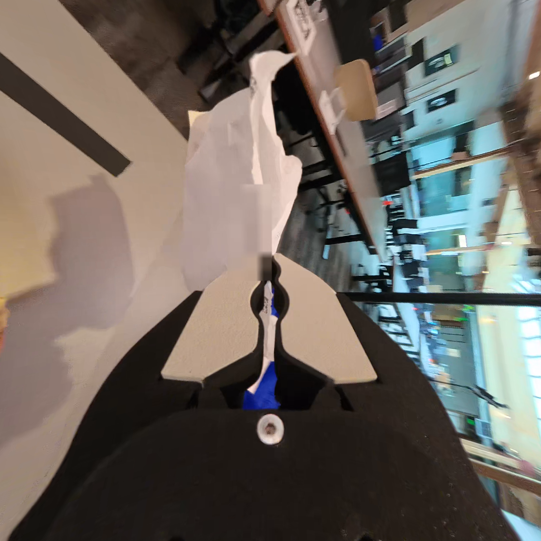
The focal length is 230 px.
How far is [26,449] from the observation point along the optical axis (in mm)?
307

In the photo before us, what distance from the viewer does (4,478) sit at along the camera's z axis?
0.953ft

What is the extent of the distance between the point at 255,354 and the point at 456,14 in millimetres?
8082

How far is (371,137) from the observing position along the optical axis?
307.9 centimetres

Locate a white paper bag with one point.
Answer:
(234, 187)

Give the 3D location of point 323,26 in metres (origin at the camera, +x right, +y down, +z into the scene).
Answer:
(0.343, -1.591, 1.479)

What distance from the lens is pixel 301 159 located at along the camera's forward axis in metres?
2.829

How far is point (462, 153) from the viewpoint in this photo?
180.26 inches

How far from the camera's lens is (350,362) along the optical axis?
0.225ft

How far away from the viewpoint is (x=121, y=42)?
1.213 meters

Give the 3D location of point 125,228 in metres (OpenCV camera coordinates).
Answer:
(-0.267, -0.077, 0.419)

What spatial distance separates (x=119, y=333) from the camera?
1.325 feet

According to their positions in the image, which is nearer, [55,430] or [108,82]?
[55,430]

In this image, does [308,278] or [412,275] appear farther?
[412,275]

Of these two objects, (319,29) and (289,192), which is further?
(319,29)

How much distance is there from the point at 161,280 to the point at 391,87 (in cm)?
234.6

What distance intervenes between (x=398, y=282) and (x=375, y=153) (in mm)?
2518

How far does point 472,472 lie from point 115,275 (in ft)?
1.566
